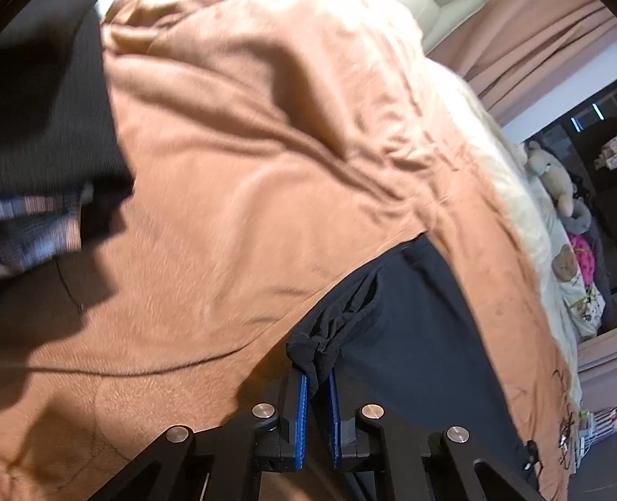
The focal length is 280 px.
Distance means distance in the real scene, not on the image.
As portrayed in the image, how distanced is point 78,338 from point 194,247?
88 mm

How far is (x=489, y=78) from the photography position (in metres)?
0.869

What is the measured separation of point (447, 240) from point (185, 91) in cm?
33.8

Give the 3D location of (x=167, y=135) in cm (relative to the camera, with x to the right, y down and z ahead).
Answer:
(-10.8, -9.2, 18.4)

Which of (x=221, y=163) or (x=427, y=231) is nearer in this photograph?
(x=221, y=163)

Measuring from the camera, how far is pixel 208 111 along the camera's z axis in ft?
0.656

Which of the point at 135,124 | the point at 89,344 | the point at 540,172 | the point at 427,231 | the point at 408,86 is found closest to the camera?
the point at 89,344

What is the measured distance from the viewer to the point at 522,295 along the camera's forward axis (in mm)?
453

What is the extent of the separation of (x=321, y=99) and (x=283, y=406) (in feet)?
0.801

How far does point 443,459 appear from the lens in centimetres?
5.1

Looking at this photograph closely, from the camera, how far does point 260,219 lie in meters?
0.200

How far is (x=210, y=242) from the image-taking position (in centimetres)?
16.8

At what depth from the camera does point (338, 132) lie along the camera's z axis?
0.254 m

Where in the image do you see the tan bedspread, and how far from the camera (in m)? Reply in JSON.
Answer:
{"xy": [245, 196], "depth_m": 0.201}

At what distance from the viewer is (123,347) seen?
0.361 feet

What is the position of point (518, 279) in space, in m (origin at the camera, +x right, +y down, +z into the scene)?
(0.458, 0.049, 0.481)

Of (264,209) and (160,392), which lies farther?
(264,209)

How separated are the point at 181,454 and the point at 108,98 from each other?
0.414ft
